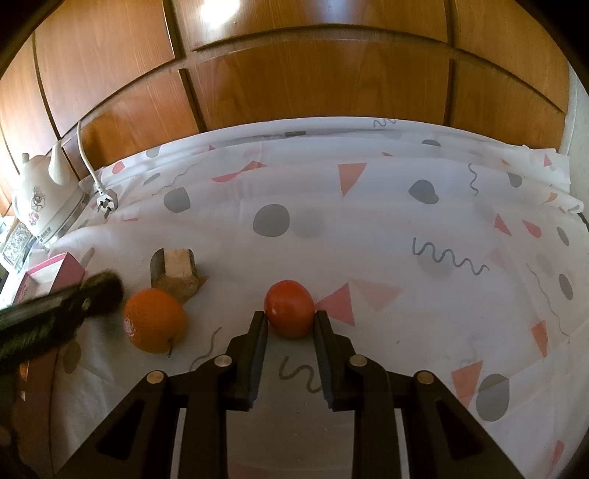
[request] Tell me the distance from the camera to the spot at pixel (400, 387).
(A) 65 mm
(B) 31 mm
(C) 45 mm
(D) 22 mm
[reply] (A)
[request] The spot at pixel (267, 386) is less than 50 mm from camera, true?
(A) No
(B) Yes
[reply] (A)
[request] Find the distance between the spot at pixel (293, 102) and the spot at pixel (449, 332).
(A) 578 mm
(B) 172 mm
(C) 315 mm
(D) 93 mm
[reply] (C)
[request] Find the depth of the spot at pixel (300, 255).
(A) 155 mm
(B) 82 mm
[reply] (A)
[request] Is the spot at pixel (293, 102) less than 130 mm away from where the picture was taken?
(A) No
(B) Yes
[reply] (A)
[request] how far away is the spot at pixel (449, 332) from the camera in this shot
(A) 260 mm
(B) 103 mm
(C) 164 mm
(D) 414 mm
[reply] (B)
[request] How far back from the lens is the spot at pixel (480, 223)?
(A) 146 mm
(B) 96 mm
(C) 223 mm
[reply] (A)
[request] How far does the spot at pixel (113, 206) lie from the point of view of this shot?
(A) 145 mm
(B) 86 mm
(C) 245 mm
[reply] (C)
